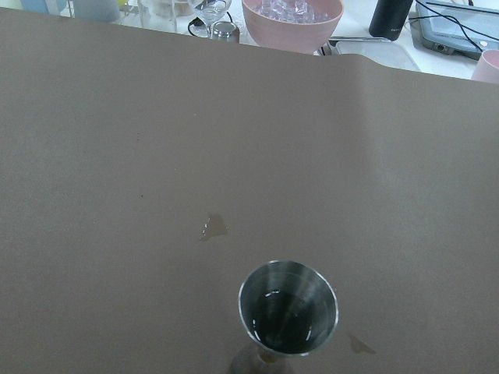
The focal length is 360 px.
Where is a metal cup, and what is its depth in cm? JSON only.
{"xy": [288, 303], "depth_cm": 19.9}
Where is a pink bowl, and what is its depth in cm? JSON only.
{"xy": [304, 38], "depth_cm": 64.6}
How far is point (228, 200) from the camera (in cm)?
35.8
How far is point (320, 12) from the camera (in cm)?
73.3
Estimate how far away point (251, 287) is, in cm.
18.5
